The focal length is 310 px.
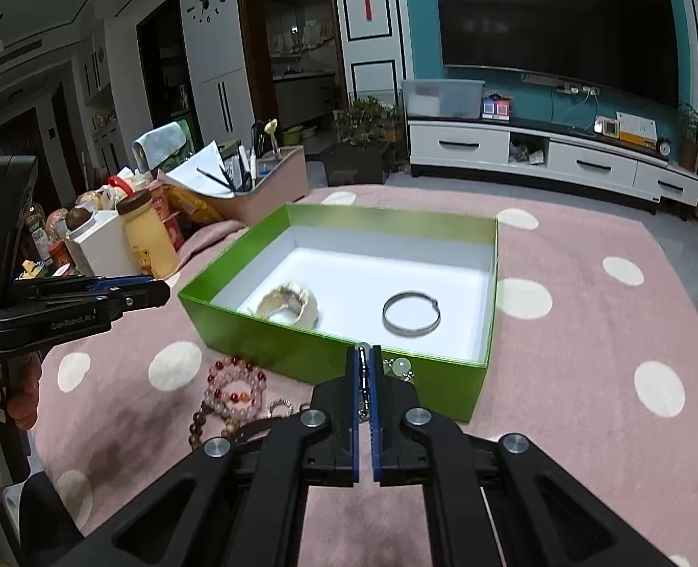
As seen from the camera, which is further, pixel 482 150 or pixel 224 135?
pixel 224 135

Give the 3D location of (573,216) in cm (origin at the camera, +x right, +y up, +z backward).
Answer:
(37.9, 11.2, -42.5)

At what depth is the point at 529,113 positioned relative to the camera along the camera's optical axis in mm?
1541

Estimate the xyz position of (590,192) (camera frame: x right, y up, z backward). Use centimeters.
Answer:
(143.0, 53.8, -140.0)

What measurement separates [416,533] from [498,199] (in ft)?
1.654

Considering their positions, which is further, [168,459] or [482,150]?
[482,150]

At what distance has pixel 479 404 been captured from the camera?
22.2 cm

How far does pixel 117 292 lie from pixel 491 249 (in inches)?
13.97

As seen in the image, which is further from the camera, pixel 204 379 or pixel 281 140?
pixel 281 140

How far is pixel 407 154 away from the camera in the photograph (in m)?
1.932

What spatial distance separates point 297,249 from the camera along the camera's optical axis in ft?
1.462

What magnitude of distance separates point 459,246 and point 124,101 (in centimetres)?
386.6

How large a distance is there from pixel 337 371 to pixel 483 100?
1.849 m

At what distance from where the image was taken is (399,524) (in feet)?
0.519

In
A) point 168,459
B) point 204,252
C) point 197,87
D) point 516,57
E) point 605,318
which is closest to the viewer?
point 168,459

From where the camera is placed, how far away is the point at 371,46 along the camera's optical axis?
5.467ft

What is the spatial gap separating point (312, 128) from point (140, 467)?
12.428ft

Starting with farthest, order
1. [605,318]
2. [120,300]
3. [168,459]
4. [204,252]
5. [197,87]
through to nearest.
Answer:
[197,87] > [204,252] > [605,318] > [168,459] > [120,300]

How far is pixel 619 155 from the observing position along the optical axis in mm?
1165

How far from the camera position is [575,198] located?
4.716ft

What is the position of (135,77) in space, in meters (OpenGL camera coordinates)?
(-2.467, 2.288, -2.356)

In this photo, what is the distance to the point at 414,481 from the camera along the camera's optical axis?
65mm

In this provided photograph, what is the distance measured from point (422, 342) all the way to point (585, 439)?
17.4cm
